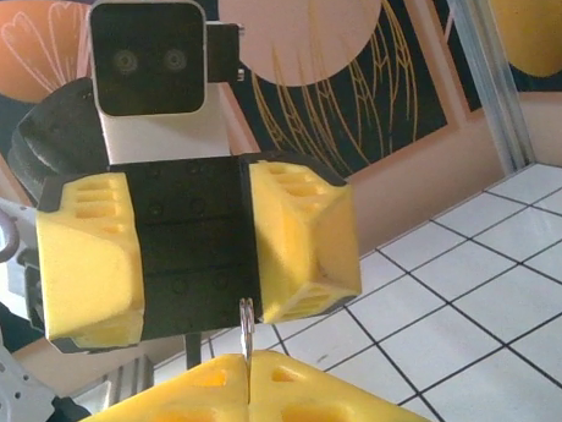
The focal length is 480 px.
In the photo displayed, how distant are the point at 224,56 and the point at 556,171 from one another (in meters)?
0.72

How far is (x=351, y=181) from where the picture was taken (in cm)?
81.7

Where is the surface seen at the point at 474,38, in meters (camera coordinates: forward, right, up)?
(0.793, 0.309, 0.276)

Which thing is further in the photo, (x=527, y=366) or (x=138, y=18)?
(x=527, y=366)

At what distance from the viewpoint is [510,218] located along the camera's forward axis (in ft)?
2.32

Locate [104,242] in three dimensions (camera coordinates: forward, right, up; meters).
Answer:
(0.110, -0.041, -0.007)

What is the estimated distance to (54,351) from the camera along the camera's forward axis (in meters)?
0.76

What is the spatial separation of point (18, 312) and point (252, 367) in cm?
27.6

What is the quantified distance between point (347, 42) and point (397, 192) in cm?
26.3

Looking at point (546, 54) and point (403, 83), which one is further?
point (403, 83)

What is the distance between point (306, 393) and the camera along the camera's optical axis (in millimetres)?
74

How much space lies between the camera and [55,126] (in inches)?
9.39

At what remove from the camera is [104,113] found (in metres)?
0.18

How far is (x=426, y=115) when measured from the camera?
82.3cm

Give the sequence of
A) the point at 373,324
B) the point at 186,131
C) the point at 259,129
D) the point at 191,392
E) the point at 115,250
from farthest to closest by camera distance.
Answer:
the point at 259,129 → the point at 373,324 → the point at 186,131 → the point at 115,250 → the point at 191,392

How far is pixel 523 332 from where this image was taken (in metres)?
0.51

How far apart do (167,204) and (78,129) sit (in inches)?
3.70

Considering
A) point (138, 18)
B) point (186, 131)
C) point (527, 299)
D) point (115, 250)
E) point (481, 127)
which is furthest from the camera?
point (481, 127)

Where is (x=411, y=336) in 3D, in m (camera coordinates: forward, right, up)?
(0.573, 0.149, -0.145)

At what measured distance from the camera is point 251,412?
0.07 meters

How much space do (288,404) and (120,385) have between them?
0.76 m

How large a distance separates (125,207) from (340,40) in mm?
696
